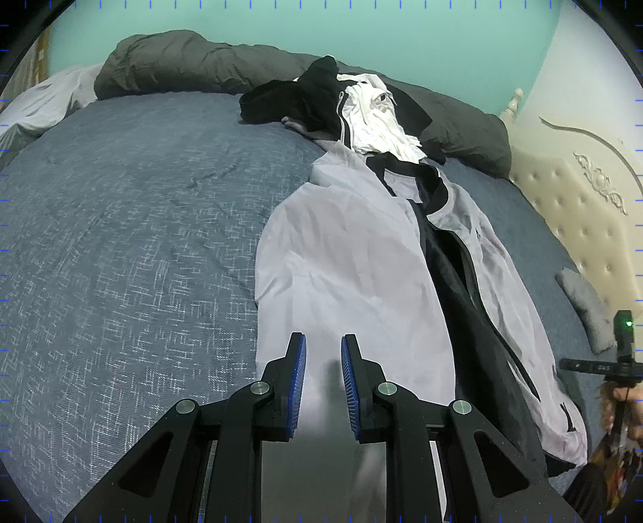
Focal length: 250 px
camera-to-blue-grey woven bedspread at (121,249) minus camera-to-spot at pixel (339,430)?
2.1 in.

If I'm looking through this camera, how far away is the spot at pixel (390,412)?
2.7 in.

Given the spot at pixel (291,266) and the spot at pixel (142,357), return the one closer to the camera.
The spot at pixel (142,357).

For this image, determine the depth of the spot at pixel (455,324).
8.2 in.

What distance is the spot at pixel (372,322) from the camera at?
7.5 in.

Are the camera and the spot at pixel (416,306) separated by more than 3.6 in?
Yes.

